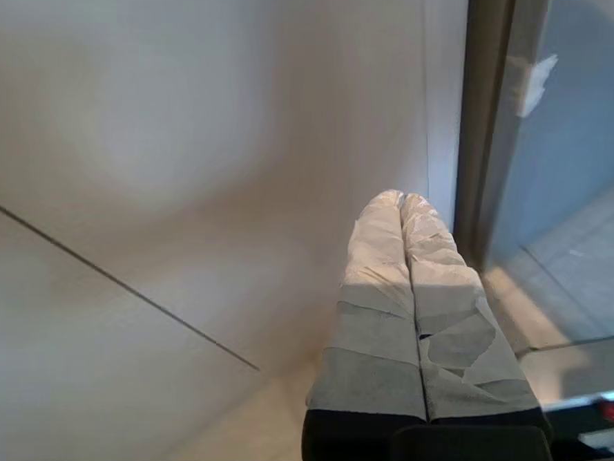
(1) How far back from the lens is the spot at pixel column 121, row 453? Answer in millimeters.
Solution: The camera is 972 mm from the spot at pixel column 121, row 453.
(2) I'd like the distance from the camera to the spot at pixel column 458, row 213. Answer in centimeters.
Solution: Roughly 100.1 cm.
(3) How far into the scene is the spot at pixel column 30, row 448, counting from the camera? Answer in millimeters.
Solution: 753 mm from the camera.
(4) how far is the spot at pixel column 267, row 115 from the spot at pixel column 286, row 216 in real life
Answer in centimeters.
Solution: It's about 18.9 cm.
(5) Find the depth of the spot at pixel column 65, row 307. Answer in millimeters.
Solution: Looks like 563 mm.
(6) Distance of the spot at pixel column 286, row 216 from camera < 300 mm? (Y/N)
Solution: N
